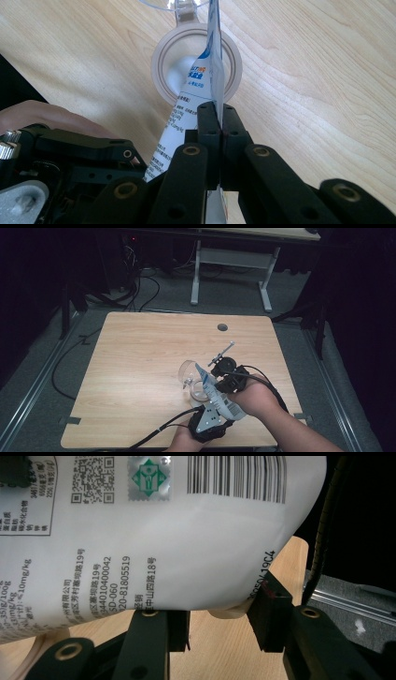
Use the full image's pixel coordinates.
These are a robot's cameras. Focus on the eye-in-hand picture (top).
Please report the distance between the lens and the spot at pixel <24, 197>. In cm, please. 10.8
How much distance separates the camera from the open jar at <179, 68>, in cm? 18.3
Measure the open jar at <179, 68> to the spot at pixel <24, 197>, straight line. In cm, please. 13.6
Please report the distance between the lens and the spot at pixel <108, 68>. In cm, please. 26.5
